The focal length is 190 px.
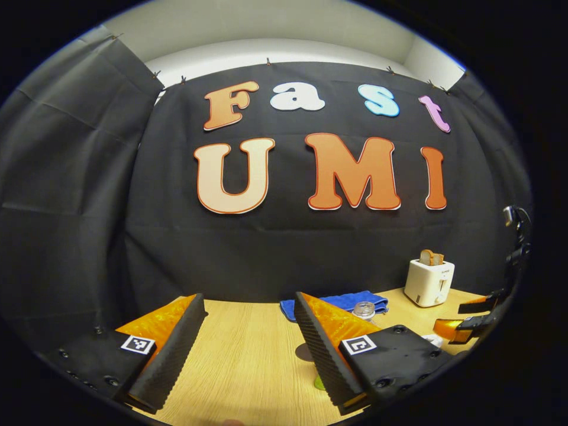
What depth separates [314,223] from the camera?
2.248 feet

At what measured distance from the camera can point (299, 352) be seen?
337 mm

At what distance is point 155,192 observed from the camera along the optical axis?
652 millimetres

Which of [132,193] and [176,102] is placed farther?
[176,102]

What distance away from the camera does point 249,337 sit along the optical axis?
1.321ft

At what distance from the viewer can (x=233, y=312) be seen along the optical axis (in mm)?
558

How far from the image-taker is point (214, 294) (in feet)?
2.16

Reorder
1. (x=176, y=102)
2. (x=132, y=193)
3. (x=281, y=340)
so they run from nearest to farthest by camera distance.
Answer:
1. (x=281, y=340)
2. (x=132, y=193)
3. (x=176, y=102)

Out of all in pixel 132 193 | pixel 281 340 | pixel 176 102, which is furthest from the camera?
pixel 176 102

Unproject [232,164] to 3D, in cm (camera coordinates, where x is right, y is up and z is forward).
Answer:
(-18.9, 21.1, 68.0)

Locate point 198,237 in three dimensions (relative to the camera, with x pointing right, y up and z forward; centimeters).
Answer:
(-32.2, -10.7, 66.0)

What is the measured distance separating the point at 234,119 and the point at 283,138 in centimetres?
24.0

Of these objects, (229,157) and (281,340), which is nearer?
(281,340)

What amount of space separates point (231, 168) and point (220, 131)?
0.21 m

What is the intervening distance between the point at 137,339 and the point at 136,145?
0.94 meters

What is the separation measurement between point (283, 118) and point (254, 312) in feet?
2.83

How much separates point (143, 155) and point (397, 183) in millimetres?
1137

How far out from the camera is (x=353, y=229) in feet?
2.26

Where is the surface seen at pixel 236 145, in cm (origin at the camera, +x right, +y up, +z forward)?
(-17.6, 30.3, 68.7)

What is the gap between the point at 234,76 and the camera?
2.416 feet

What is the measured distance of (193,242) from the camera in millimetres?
658

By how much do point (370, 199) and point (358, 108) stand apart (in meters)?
0.48

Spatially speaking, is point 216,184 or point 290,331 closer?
point 290,331
